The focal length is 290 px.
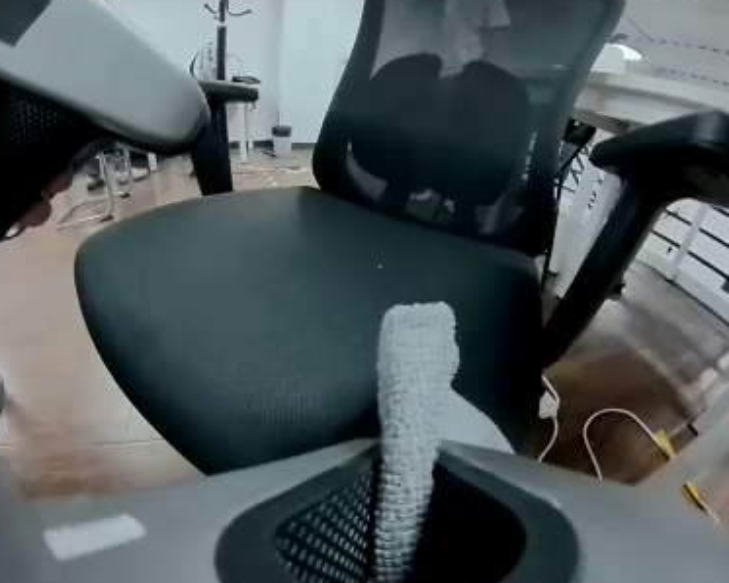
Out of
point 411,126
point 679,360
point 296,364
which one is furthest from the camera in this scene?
point 679,360

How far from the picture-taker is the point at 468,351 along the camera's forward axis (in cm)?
20.4

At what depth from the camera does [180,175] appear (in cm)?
238.6

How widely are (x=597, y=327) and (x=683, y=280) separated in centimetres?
124.2

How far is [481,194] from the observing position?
45.5 cm

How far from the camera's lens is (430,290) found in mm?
277

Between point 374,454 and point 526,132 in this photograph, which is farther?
point 526,132

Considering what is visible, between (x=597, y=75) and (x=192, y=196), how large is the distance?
7.495 feet

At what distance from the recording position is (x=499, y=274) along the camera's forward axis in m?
0.328

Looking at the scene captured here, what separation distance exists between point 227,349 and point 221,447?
0.209 ft

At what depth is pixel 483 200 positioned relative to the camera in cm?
45.7

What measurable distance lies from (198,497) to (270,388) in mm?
115

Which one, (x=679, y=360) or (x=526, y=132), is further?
(x=679, y=360)

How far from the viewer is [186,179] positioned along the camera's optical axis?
7.516ft

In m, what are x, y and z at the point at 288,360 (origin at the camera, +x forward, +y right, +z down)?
(0.187, -0.049, 0.044)

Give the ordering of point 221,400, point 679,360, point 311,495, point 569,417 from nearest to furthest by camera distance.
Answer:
point 311,495
point 221,400
point 569,417
point 679,360

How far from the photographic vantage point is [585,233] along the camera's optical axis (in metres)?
0.961

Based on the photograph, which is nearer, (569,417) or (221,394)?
(221,394)

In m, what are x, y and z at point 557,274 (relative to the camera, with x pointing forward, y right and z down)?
(1.148, 0.863, -0.077)

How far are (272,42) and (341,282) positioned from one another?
3.791 meters

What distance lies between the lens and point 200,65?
7.172 feet

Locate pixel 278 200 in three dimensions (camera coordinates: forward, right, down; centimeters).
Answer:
(47.4, -14.3, -14.8)

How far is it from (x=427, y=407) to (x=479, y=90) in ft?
1.737
